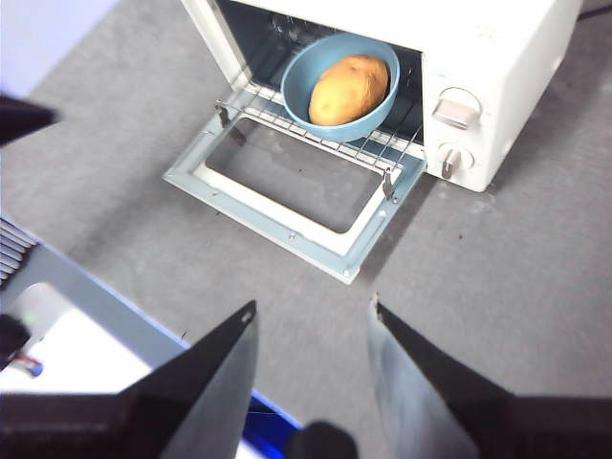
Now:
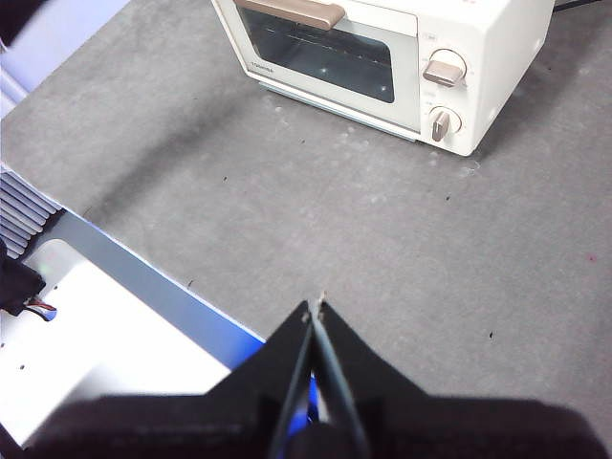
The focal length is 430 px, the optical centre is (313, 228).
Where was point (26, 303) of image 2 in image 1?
[11, 357]
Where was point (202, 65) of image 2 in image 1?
[188, 83]
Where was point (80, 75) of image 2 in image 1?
[60, 95]
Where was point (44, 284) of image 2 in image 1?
[29, 336]
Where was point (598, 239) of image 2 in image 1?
out of view
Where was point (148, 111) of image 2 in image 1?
[133, 136]
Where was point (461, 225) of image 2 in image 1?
[476, 268]
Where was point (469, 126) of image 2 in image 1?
[482, 164]
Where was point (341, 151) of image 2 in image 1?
[342, 181]
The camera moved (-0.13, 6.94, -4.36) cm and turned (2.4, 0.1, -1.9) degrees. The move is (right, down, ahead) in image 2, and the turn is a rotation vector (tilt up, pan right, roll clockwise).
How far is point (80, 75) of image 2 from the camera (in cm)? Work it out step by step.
Same point in image 1: (60, 95)
Lens distortion: small
Corrected for the turn = (60, 95) rotated by (-2.4, -0.1, 1.9) degrees = (66, 106)
Parallax in y = 106 - 75 = 31 px
Pixels from centre = 106 - 228 = -122 px
Depth = (focal length * move down - pixels from centre * move ahead) / parallax = (430 * 6.94 - (-122) * (-4.36)) / 31 = (2984.2 - 531.92) / 31 = 2452.28 / 31 = 79.1 cm
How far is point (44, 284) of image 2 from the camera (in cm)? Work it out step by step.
Same point in image 1: (29, 336)
Lens distortion: small
Corrected for the turn = (29, 336) rotated by (-2.4, -0.1, 1.9) degrees = (21, 346)
Parallax in y = 346 - 284 = 62 px
Pixels from centre = 346 - 228 = 118 px
Depth = (focal length * move down - pixels from centre * move ahead) / parallax = (430 * 6.94 - 118 * (-4.36)) / 62 = (2984.2 - (-514.48)) / 62 = 3498.68 / 62 = 56.4 cm
